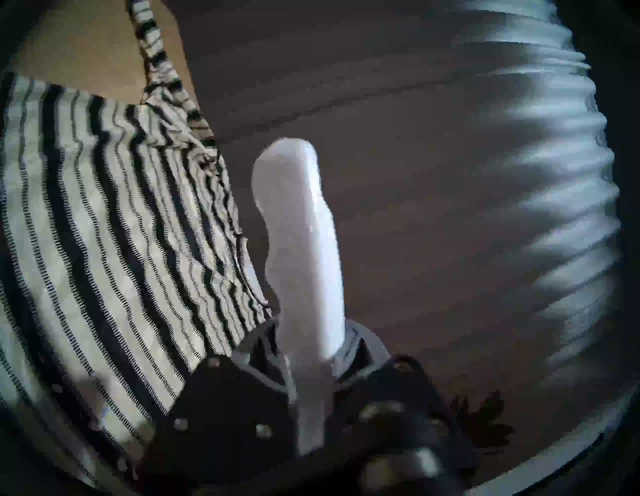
the spot at pixel (478, 242) distance from lens: 1.121 meters.
the spot at pixel (170, 313) distance from lens: 0.231 meters.
the spot at pixel (155, 121) distance from lens: 0.274 meters.
the spot at pixel (477, 368) distance from lens: 1.228 meters.
